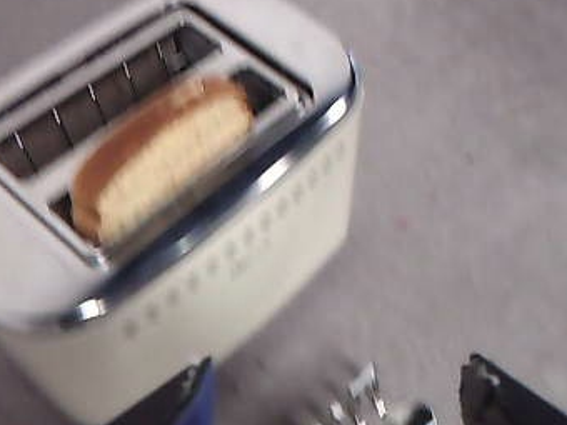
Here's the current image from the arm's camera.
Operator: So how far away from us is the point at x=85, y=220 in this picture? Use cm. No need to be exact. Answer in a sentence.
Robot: Looking through the camera, the point at x=85, y=220 is about 38 centimeters away.
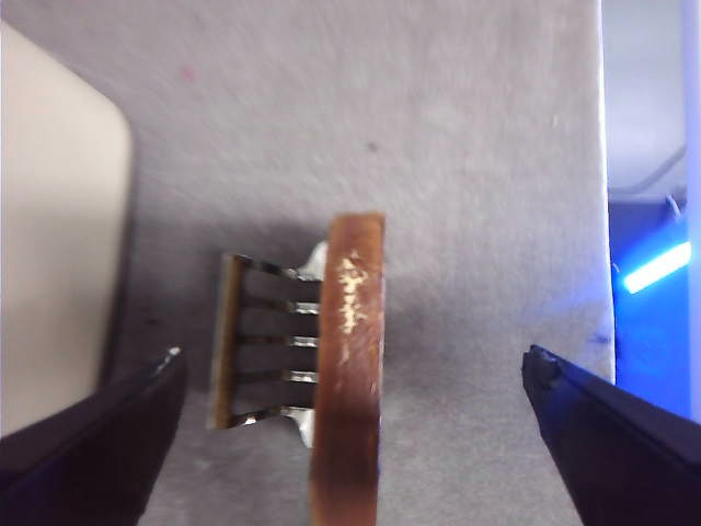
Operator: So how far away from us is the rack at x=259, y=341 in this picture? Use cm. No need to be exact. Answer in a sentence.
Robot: Looking through the camera, the rack at x=259, y=341 is about 29 centimeters away.
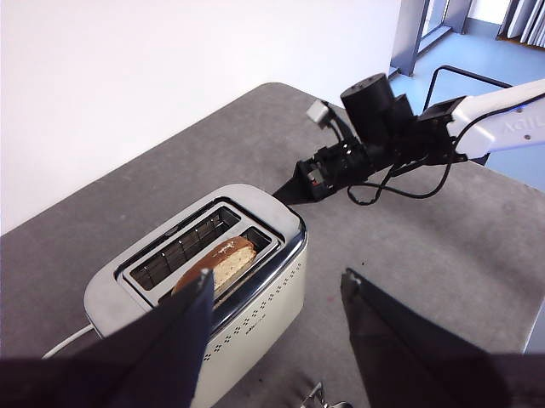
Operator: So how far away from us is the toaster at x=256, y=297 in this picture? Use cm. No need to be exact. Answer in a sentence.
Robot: Looking through the camera, the toaster at x=256, y=297 is about 42 centimeters away.
